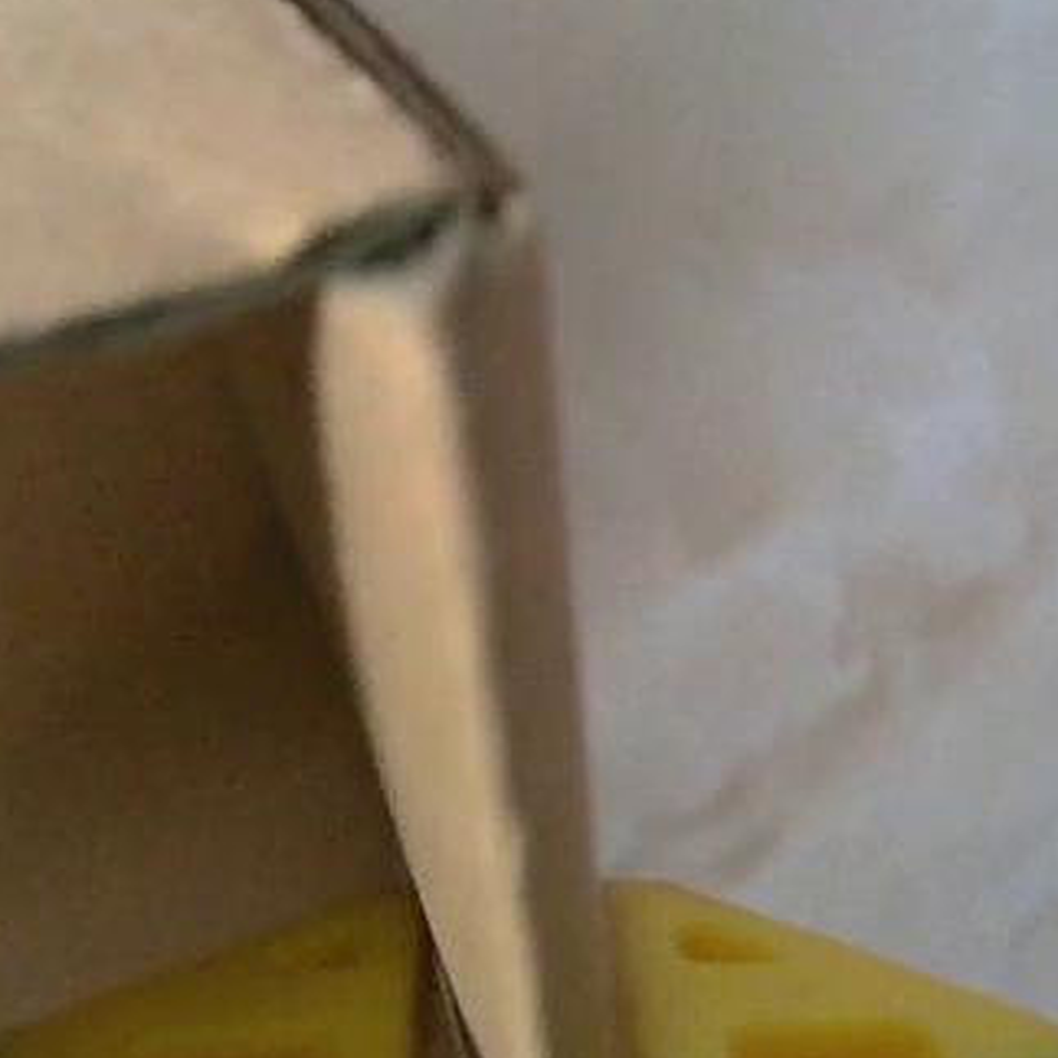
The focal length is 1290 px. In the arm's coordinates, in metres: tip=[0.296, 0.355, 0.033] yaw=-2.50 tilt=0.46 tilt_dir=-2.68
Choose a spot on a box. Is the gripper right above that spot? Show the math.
Box: pixel (11, 483)
Where the gripper would land: (399, 750)
Gap right in the image ≈ -0.025 m
Gap up in the image ≈ 0.038 m
Image right, in the arm's axes = (cos(yaw), sin(yaw)) = (cos(-2.50), sin(-2.50)) = (-0.801, -0.598)
Image up, in the arm's axes = (-sin(yaw), cos(yaw)) = (0.598, -0.801)
Move = gap right · image right + gap up · image up = -0.025 · (-0.801, -0.598) + 0.038 · (0.598, -0.801) = (0.043, -0.015) m
Target = tip + move = (0.296, 0.355) + (0.043, -0.015) = (0.339, 0.340) m
Length of the move = √(0.043² + (-0.015)²) = 0.046 m
Lined up (within 0.02 m)? 0.046 ≥ 0.02, so no
